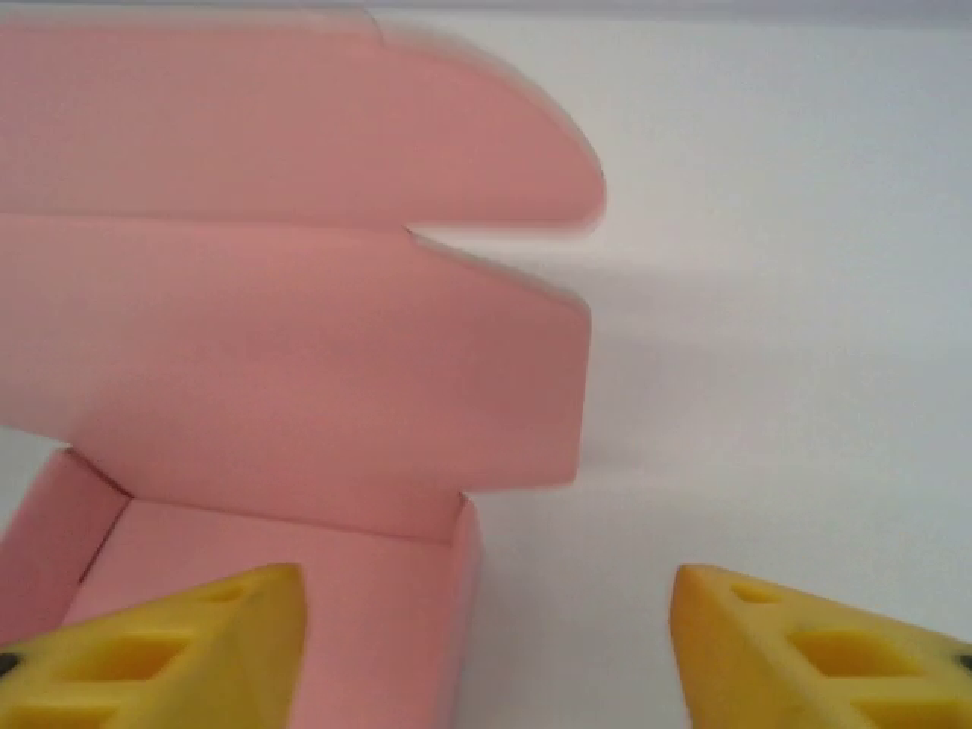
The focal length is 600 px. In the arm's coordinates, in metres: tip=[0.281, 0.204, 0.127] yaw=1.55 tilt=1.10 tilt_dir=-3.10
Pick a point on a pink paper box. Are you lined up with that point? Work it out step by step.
Pink paper box: at (258, 403)
Where the gripper would land, going straight down: (536, 693)
Error right in the picture ~ -0.063 m
Error up in the picture ~ 0.055 m
Picture right, in the arm's axes = (cos(yaw), sin(yaw)) = (cos(1.55), sin(1.55)) = (0.021, 1.000)
Picture up, in the arm's axes = (-sin(yaw), cos(yaw)) = (-1.000, 0.021)
Move = error right * picture right + error up * picture up = -0.063 * (0.021, 1.000) + 0.055 * (-1.000, 0.021) = (-0.056, -0.062) m
Goal = tip + move = (0.281, 0.204) + (-0.056, -0.062) = (0.225, 0.142) m
Distance to move = sqrt((-0.056)**2 + (-0.062)**2) = 0.084 m
Lined up (within 0.02 m)? 0.084 >= 0.02, so no
